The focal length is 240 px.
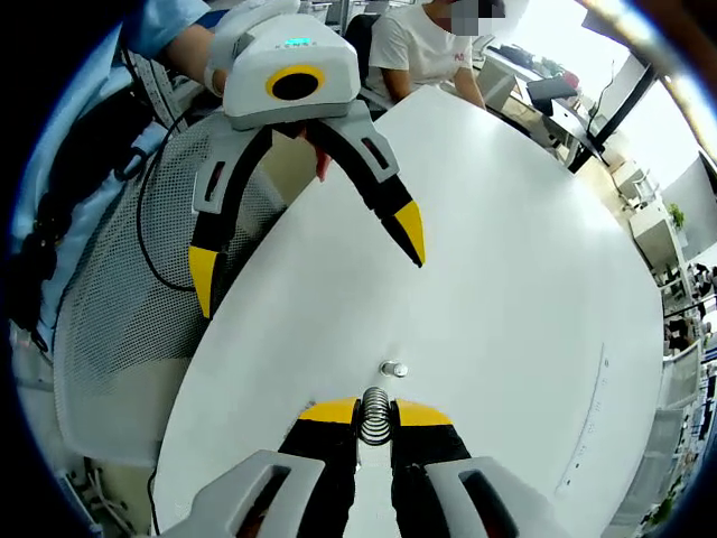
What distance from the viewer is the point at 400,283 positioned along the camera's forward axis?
26.3 centimetres

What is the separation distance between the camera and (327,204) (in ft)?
0.93

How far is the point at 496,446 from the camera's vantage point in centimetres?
21.4

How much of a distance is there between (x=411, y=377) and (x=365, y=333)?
2.63 inches

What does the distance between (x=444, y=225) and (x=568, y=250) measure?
0.884 feet

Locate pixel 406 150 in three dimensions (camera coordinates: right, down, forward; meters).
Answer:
(0.058, -0.219, 0.332)

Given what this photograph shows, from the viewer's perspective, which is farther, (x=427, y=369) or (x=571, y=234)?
(x=571, y=234)

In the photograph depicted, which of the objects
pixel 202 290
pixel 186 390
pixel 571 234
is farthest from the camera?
pixel 571 234

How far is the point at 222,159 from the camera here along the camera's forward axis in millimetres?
108

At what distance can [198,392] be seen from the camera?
0.647 ft

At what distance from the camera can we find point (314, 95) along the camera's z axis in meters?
0.09

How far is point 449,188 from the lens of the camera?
1.039 ft

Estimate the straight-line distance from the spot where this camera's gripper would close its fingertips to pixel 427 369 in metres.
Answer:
0.13

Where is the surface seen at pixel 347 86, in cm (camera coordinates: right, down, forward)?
(-1.1, -10.3, 8.9)

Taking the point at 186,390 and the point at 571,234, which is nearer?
the point at 186,390

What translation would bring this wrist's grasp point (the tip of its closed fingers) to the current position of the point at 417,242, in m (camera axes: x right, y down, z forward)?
(0.030, -0.094, 0.040)

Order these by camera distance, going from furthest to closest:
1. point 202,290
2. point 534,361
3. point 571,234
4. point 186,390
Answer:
point 571,234
point 534,361
point 186,390
point 202,290

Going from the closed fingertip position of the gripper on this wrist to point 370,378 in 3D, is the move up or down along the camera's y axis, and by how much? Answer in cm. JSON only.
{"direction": "down", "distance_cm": 3.0}

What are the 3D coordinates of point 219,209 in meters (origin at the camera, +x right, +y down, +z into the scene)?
(-0.089, -0.046, 0.114)

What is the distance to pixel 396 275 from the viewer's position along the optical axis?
0.27m

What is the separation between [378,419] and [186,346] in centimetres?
27.2

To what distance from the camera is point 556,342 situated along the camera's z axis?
10.40 inches

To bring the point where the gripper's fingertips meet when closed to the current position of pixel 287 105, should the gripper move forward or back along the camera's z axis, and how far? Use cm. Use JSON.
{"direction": "back", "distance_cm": 3.4}

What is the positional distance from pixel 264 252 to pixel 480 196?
31.6 centimetres

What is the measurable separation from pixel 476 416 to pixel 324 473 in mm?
242

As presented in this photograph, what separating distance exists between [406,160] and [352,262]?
7.57 inches

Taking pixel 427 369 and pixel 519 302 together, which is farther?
pixel 519 302
